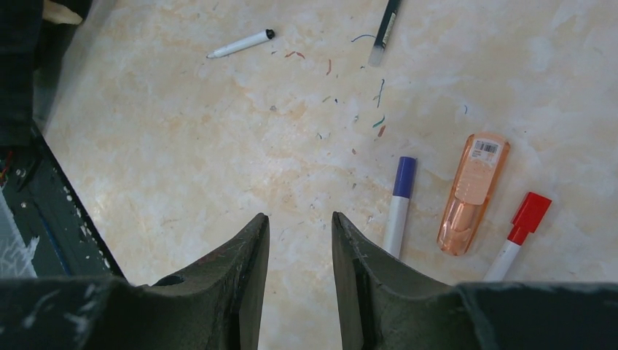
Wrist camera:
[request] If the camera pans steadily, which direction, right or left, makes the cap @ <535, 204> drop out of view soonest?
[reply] left
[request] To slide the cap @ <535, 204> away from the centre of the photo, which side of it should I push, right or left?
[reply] left
